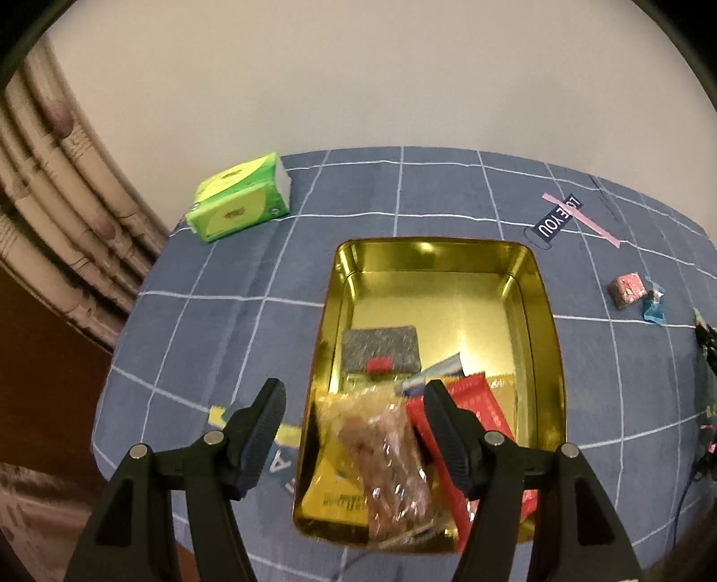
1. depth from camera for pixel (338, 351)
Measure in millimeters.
Roughly 226 mm.
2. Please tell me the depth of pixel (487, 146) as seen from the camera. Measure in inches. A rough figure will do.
Around 14 in.
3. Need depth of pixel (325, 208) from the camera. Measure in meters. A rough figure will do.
It's about 0.34 m away.
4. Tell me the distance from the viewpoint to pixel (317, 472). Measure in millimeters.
Depth: 154 mm.
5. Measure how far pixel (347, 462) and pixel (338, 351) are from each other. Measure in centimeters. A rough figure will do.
They're about 10 cm apart.
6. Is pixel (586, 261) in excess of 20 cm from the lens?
yes
